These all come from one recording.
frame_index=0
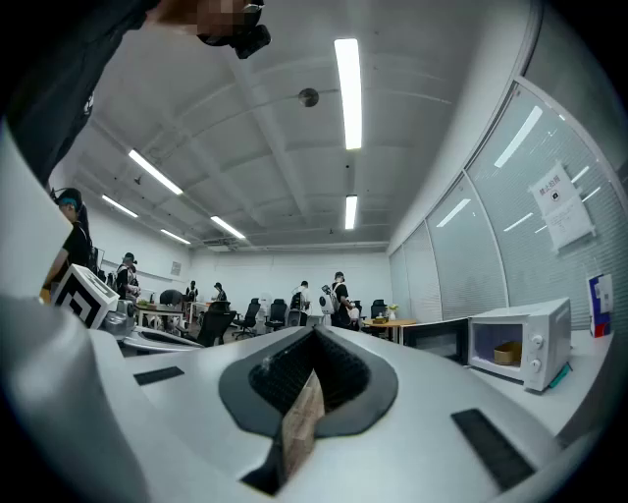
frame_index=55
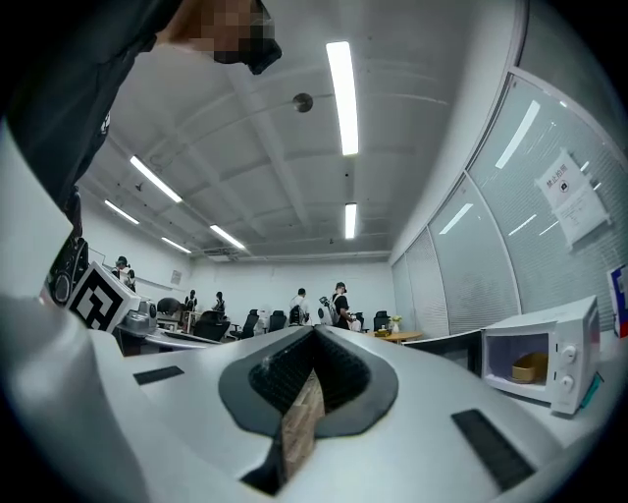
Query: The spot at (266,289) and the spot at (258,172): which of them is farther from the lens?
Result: the spot at (266,289)
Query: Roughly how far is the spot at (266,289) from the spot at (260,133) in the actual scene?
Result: roughly 3.99 metres
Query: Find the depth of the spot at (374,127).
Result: roughly 1.77 metres
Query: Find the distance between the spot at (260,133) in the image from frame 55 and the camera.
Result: roughly 1.92 metres
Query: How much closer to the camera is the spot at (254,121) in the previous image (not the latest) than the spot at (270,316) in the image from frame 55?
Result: 2.18 metres
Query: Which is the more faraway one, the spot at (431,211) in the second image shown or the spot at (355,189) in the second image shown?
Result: the spot at (355,189) in the second image shown
